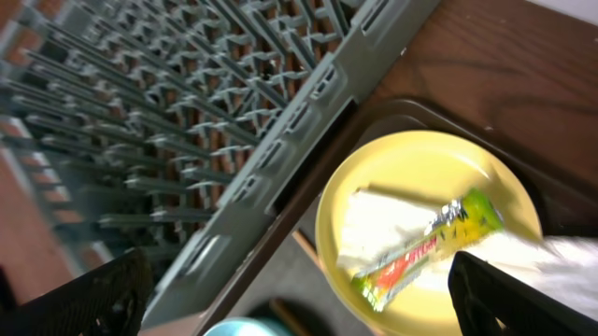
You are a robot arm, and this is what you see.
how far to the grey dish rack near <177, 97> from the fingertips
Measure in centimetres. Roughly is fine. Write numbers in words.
Thirty-nine centimetres

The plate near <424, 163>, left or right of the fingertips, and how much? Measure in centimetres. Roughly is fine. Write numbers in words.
Right twelve centimetres

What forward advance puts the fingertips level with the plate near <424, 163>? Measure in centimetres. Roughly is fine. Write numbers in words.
Twenty centimetres

